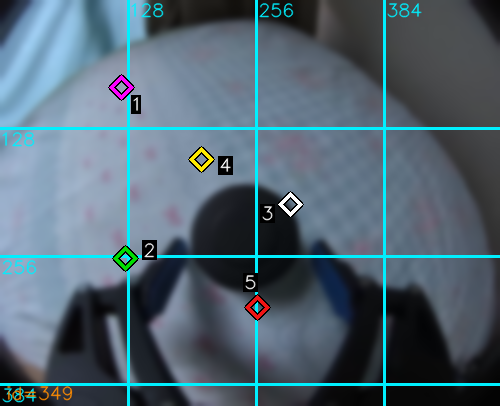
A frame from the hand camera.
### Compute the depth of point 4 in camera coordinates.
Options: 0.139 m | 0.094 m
0.139 m

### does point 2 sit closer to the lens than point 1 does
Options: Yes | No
Yes

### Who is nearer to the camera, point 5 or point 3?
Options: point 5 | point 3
point 5

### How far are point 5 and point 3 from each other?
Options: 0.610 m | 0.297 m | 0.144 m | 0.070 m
0.070 m

